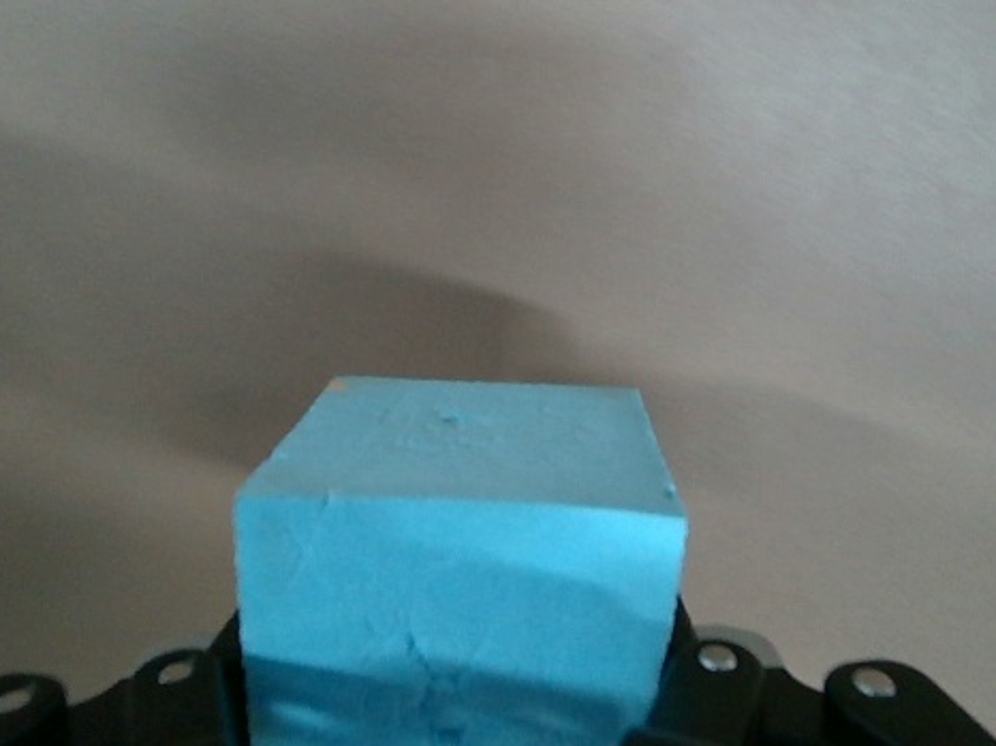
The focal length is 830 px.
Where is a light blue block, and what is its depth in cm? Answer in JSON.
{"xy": [460, 552], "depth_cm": 10.8}
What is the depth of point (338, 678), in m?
0.112
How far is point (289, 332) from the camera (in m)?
0.226
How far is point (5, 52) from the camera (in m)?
0.214
